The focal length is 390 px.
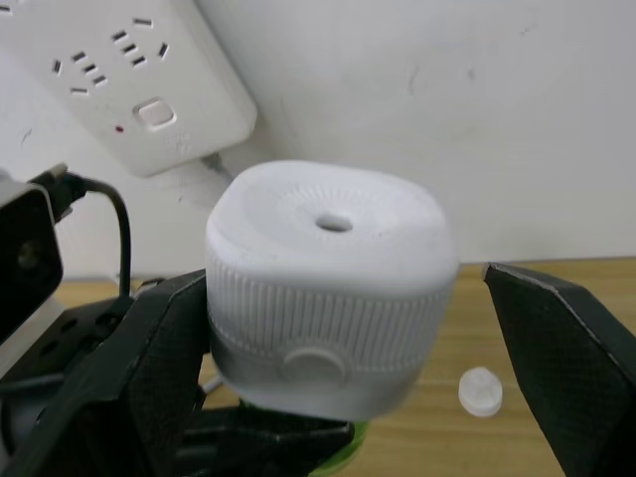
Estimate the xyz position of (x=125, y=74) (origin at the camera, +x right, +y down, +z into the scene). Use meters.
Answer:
(-0.098, -0.085, 0.198)

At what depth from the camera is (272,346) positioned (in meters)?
0.079

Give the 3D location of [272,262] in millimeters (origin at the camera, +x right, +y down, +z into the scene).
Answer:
(-8, 5, 72)

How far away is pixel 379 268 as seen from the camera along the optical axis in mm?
74

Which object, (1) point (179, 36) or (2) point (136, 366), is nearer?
(2) point (136, 366)

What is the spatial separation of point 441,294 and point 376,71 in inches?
7.64

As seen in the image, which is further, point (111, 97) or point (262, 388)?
point (111, 97)

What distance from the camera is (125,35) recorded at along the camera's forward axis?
0.604 ft

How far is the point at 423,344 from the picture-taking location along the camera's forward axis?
0.269 feet

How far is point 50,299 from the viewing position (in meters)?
0.136

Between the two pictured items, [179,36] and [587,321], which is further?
[179,36]

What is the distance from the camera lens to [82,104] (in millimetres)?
209

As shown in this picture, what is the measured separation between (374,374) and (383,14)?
20.0 centimetres

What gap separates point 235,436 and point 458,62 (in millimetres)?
225

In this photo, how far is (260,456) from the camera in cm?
11.0

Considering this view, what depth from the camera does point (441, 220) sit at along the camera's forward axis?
0.090m

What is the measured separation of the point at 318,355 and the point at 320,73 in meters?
0.204

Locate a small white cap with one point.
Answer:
[479, 392]
